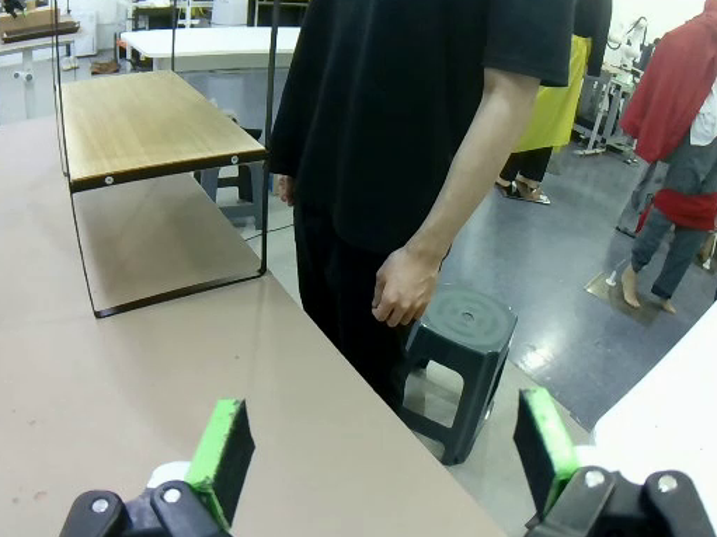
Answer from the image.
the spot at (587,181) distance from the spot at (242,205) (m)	2.77
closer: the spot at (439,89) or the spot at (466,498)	spot at (466,498)
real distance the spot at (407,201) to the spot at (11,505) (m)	0.59
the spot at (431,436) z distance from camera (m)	1.40
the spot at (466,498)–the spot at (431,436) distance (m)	1.07
